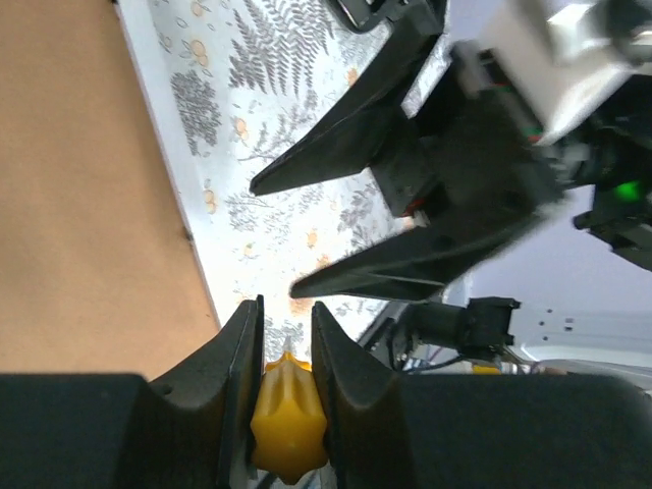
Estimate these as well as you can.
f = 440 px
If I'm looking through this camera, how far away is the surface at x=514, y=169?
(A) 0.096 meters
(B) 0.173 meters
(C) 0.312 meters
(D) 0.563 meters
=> (B)
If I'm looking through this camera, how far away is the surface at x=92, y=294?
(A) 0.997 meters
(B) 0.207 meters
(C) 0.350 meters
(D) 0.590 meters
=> (B)
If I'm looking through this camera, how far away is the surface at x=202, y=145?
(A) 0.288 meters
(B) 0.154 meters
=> (A)
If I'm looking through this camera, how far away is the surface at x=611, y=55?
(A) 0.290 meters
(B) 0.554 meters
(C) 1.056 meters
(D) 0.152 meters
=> (D)
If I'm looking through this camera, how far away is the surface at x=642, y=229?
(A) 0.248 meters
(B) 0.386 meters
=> (A)
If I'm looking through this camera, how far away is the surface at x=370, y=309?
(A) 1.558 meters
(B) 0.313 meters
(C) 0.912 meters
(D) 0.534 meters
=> (D)
